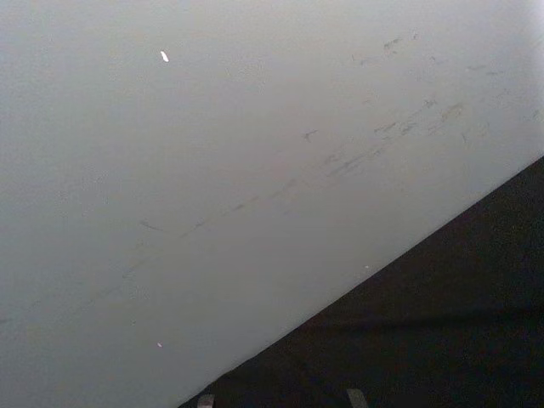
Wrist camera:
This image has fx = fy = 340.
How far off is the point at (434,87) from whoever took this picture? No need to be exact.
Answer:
about 45 centimetres
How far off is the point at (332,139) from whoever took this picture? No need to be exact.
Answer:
about 42 centimetres
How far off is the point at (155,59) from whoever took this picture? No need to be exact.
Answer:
about 33 centimetres
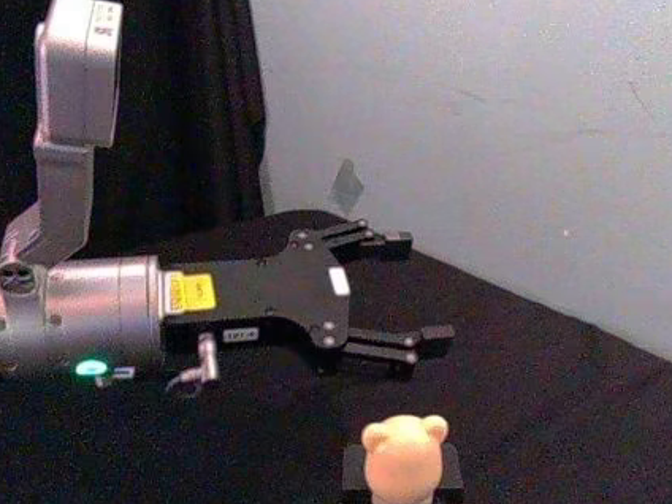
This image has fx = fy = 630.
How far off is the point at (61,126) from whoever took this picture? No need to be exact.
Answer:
about 23 centimetres
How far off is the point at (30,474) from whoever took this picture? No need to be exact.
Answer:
about 40 centimetres
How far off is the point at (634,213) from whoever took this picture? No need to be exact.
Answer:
about 48 centimetres
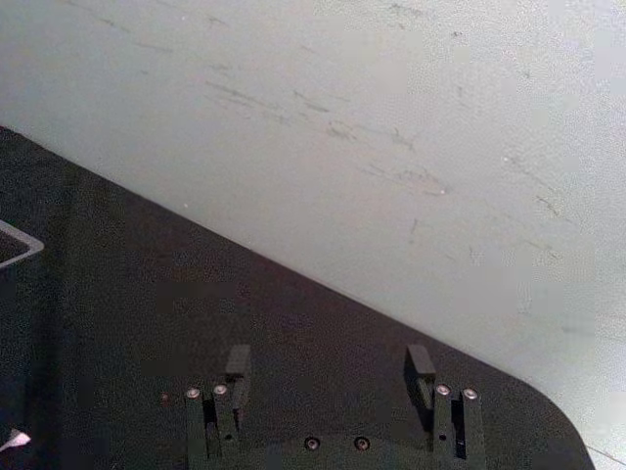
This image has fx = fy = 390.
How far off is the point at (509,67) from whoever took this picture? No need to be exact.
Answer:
about 33 centimetres
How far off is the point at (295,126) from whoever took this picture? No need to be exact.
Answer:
about 40 centimetres
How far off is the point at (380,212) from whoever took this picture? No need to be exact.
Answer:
about 41 centimetres
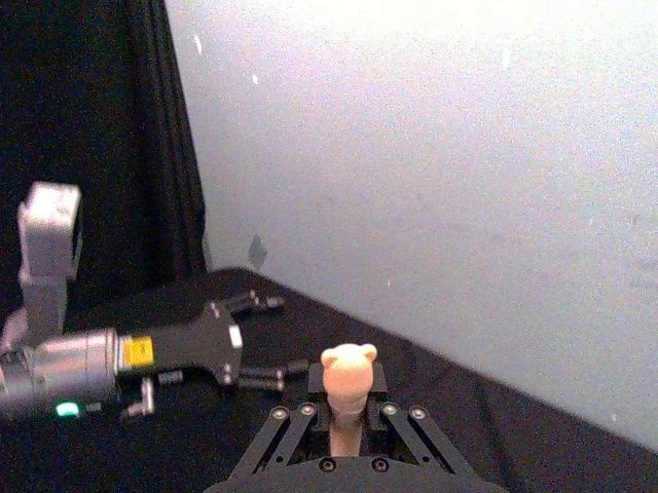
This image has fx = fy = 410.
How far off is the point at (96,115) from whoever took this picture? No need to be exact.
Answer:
about 80 centimetres
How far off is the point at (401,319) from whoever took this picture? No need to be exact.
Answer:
about 58 centimetres
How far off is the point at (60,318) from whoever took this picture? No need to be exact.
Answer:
about 26 centimetres
